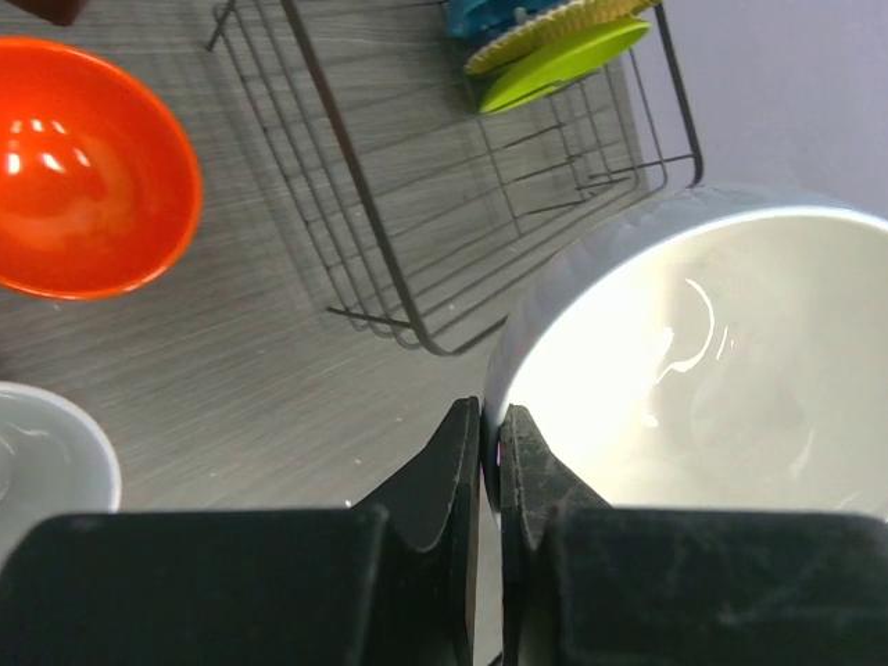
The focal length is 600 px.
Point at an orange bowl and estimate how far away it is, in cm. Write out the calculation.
Position in the image: (57, 179)
Edge pixels: (55, 43), (55, 297)
Size in pixels = 297 - 43 = 254 px
Actual size ~ 10.9 cm
Depth = focal length * actual size / size in pixels = 600 * 10.9 / 254 = 25.7 cm
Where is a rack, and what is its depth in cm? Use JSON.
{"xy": [441, 193], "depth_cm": 49.1}
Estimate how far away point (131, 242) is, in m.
0.290
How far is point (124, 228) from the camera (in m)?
0.292
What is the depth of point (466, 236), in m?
0.508
